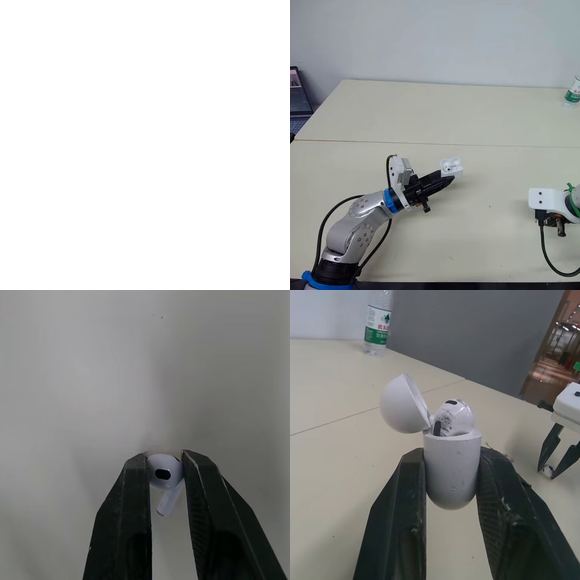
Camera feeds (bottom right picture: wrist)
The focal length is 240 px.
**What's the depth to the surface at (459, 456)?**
8 cm

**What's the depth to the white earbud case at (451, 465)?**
8 cm

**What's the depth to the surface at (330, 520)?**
18 cm

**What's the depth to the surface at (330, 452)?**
25 cm

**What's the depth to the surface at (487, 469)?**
7 cm

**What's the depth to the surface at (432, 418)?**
8 cm

